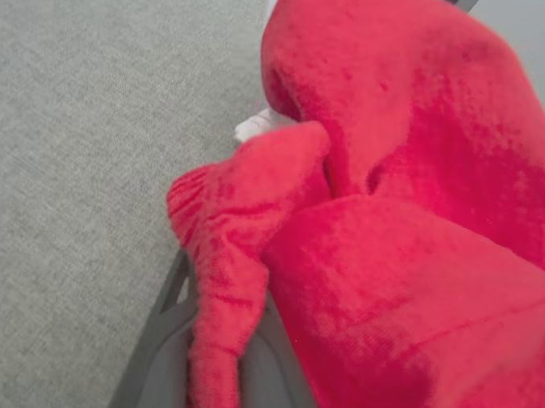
> Which object lies further away from the lens, the surface at [535, 40] or the surface at [155, 183]?
A) the surface at [155, 183]
B) the surface at [535, 40]
B
> Camera-to-surface at [12, 364] range?
A) 7 inches
B) 4 inches
B
> Camera distance of the surface at [0, 114]?
A) 5 inches
B) 9 inches
A
> Could you check which is nearer to the camera, the surface at [8, 111] or the surface at [210, 17]?
A) the surface at [8, 111]
B) the surface at [210, 17]
A
